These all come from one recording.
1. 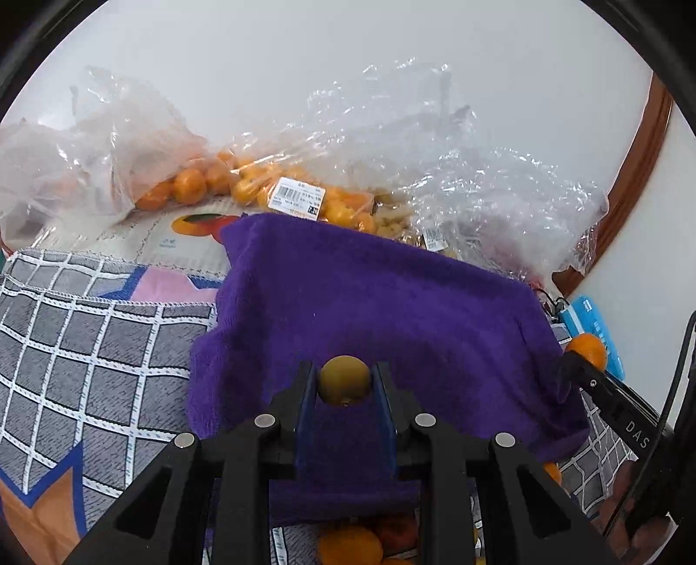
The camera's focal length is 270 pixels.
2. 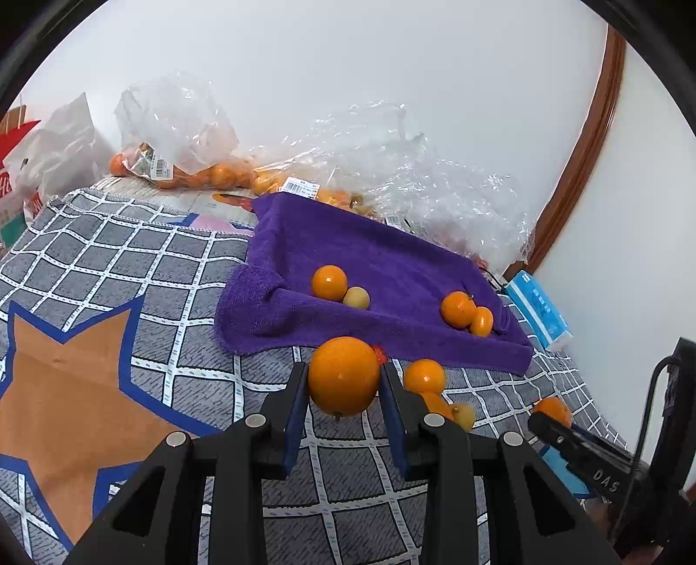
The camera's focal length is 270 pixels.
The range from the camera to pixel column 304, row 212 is 31.5 cm.
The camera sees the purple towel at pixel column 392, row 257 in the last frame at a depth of 36.7 cm.
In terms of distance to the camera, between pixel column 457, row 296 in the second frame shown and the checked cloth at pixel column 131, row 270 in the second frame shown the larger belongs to pixel column 457, row 296 in the second frame shown.
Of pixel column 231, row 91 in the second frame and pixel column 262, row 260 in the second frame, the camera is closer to pixel column 262, row 260 in the second frame.
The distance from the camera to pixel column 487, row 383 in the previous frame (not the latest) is 20.1 cm.
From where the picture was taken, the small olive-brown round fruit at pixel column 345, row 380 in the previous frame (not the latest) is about 11.0 cm away.
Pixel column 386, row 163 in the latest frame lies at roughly 40.4 cm from the camera.
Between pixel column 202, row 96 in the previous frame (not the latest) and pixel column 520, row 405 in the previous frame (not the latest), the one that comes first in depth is pixel column 520, row 405 in the previous frame (not the latest).
